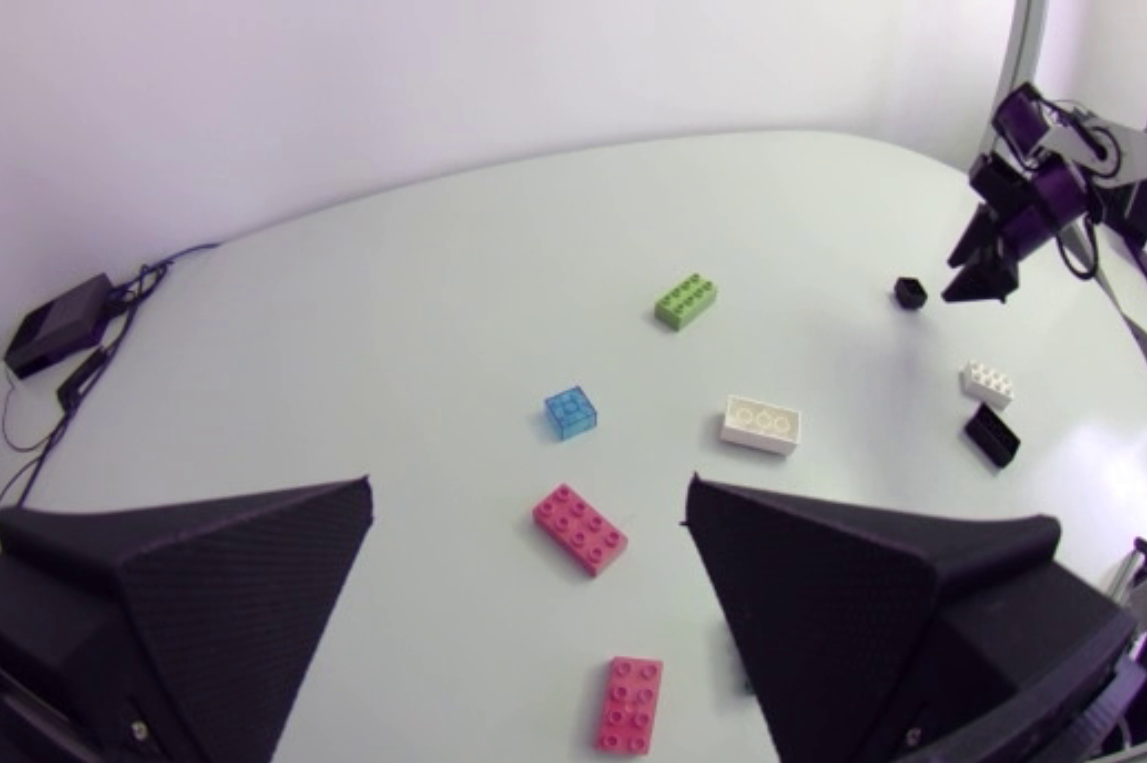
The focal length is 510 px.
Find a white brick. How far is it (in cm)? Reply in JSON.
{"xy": [762, 424], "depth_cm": 37.1}
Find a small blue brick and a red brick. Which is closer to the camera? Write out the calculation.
Small blue brick: pixel (573, 411), depth ≈ 39.0 cm
Red brick: pixel (580, 528), depth ≈ 32.5 cm
Comparison: 32.5 < 39.0
Answer: red brick
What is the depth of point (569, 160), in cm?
70.2
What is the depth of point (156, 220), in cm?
60.6
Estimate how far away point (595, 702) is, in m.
0.26
